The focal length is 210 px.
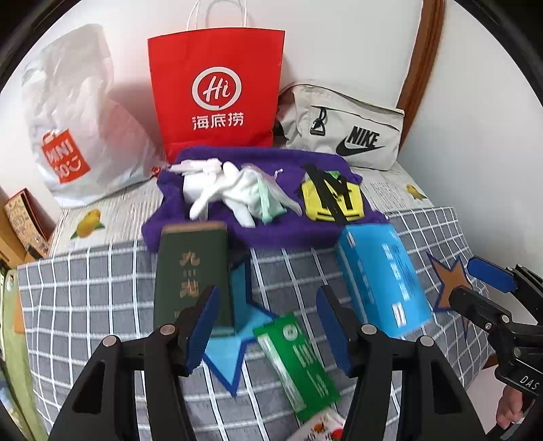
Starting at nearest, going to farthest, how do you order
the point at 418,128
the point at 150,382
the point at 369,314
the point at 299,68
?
the point at 150,382
the point at 369,314
the point at 299,68
the point at 418,128

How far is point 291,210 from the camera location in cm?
32.9

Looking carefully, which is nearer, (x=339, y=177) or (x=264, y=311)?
(x=264, y=311)

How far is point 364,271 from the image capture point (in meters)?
0.23

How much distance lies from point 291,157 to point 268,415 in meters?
0.42

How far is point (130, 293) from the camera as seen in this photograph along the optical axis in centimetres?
22.0

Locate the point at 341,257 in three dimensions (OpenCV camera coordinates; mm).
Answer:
(103, 30, 282)

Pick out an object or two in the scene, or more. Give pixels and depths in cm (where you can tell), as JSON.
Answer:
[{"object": "blue box", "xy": [380, 281], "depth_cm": 21.4}, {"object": "red paper bag", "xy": [217, 95], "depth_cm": 29.5}, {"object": "beige Nike bag", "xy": [346, 132], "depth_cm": 38.6}, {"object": "white plastic bag", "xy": [74, 112]}, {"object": "green packet", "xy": [295, 363], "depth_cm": 20.1}, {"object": "see-through mesh pouch", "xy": [268, 193]}]

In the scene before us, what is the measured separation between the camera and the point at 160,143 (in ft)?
1.21

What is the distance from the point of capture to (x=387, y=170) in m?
0.48

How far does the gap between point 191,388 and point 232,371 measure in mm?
52

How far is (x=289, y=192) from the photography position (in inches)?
14.22

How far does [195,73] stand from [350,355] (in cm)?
39.3

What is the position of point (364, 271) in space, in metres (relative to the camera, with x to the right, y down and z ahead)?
(0.114, 0.043, 0.226)

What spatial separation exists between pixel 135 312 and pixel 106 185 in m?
0.23

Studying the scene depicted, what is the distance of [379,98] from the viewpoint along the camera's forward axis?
1.613 ft

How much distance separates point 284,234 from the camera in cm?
27.0

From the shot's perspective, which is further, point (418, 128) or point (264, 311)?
point (418, 128)
